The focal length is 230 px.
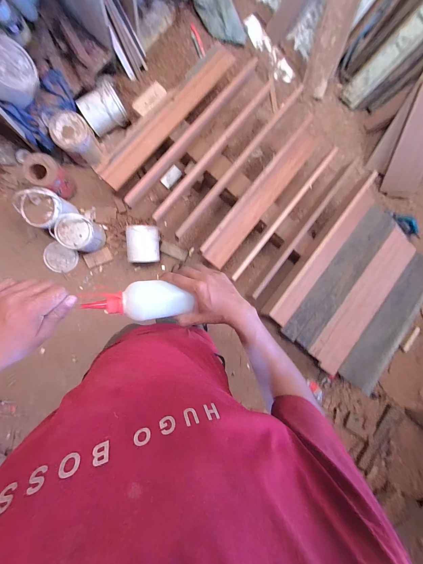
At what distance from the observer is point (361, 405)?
1.796m

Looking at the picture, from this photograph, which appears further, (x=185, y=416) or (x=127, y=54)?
(x=127, y=54)

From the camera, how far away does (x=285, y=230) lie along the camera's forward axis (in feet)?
4.774

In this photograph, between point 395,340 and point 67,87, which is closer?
point 67,87

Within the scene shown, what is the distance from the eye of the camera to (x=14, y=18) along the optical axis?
113.3 cm

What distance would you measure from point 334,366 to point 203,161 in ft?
4.893

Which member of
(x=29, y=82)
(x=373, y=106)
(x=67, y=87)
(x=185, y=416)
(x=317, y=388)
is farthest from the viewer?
(x=373, y=106)

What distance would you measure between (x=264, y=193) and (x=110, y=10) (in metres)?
1.193

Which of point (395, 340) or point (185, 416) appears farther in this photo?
point (395, 340)

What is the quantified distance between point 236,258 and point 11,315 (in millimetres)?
1398

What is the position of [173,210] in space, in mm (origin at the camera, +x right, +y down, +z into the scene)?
(-250, -464, 1505)

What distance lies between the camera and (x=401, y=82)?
172.7 cm

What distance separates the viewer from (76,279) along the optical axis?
1.435 m

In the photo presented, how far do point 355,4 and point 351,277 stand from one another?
65.74 inches

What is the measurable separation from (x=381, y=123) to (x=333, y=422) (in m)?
2.350

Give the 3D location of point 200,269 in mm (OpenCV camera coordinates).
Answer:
(-22, -24, 438)

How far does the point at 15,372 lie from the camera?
1.411 metres

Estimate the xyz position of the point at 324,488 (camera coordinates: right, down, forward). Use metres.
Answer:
(0.101, 0.184, 0.206)

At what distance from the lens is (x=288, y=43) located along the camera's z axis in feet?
5.741

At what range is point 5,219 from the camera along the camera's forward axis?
1.414 meters

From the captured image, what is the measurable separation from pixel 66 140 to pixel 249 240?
1.198m

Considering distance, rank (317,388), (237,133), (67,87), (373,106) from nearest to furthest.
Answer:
(67,87) → (237,133) → (317,388) → (373,106)

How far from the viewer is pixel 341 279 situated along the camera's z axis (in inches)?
58.56
